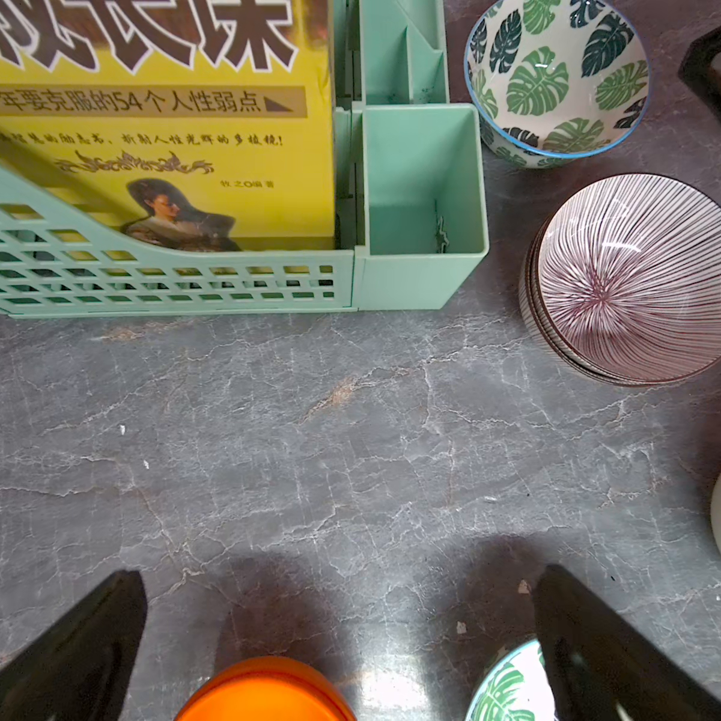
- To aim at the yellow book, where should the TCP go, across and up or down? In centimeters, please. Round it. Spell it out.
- Left six centimetres, up ten centimetres.
